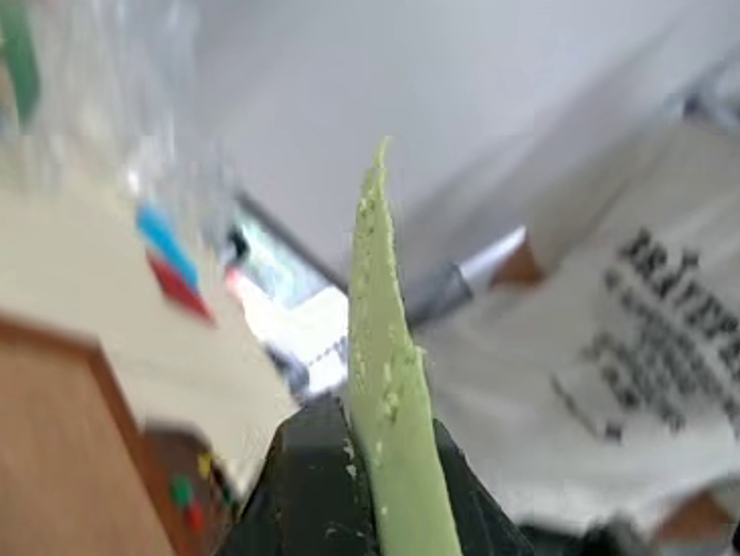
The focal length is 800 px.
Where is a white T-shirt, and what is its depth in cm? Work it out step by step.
Pixel: (704, 332)
Edges: (593, 164), (738, 473)
Size in the image = √((738 − 593)² + (473 − 164)²) = 341 px
Real size ≈ 37.8 cm
Distance from the camera = focal length × real size / size in the image = 800 × 37.8 / 341 = 88.7 cm
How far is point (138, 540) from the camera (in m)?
0.364
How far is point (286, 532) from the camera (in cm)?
6.8
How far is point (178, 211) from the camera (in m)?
0.679
